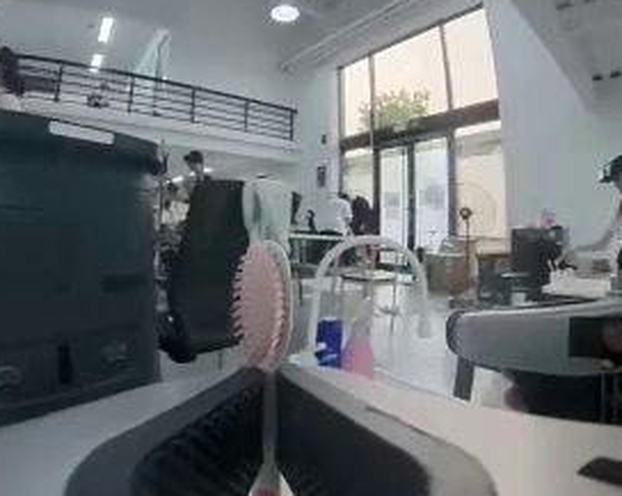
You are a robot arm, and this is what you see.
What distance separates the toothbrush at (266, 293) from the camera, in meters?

0.11

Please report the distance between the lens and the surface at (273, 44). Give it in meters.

6.52

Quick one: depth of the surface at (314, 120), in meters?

6.86

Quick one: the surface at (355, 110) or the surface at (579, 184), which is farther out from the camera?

surface at (355, 110)

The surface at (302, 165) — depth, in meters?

7.01

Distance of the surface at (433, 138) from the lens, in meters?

5.40

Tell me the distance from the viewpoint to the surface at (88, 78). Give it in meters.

4.74

